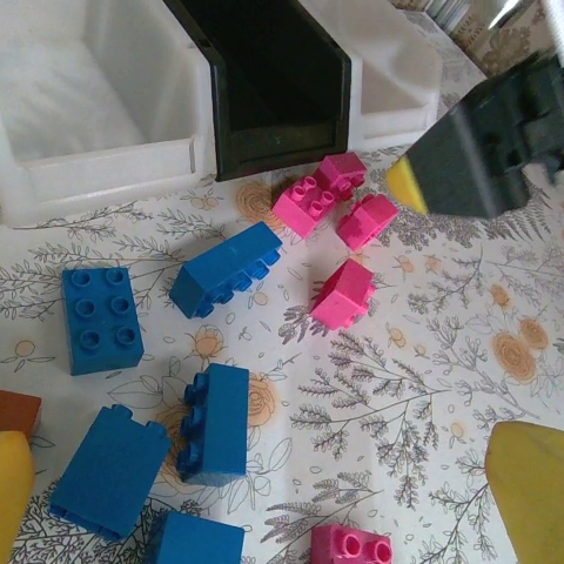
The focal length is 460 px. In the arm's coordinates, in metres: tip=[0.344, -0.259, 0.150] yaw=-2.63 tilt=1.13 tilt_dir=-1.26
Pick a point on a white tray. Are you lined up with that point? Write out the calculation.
White tray: pixel (69, 106)
Where the gripper would land if lowered vertically: (151, 529)
Gap right in the picture ≈ -0.084 m
Gap up in the picture ≈ 0.247 m
Picture right, in the arm's axes = (cos(yaw), sin(yaw)) = (cos(-2.63), sin(-2.63)) = (-0.872, -0.490)
Picture up, in the arm's axes = (-sin(yaw), cos(yaw)) = (0.490, -0.872)
Move = gap right × picture right + gap up × picture up = -0.084 × (-0.872, -0.490) + 0.247 × (0.490, -0.872) = (0.194, -0.174) m
New position = tip + move = (0.344, -0.259) + (0.194, -0.174) = (0.538, -0.433) m
Length of the move = √(0.194² + (-0.174)²) = 0.261 m
Lined up (within 0.02 m)? 0.261 ≥ 0.02, so no
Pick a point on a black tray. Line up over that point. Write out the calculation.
Black tray: pixel (275, 82)
Where the gripper would land if lowered vertically: (151, 529)
Gap right in the picture ≈ 0.058 m
Gap up in the picture ≈ 0.322 m
Picture right, in the arm's axes = (cos(yaw), sin(yaw)) = (cos(-2.63), sin(-2.63)) = (-0.872, -0.490)
Picture up, in the arm's axes = (-sin(yaw), cos(yaw)) = (0.490, -0.872)
Move = gap right × picture right + gap up × picture up = 0.058 × (-0.872, -0.490) + 0.322 × (0.490, -0.872) = (0.107, -0.309) m
New position = tip + move = (0.344, -0.259) + (0.107, -0.309) = (0.451, -0.568) m
Length of the move = √(0.107² + (-0.309)²) = 0.327 m
Lined up before the move (within 0.02 m)? 0.327 ≥ 0.02, so no
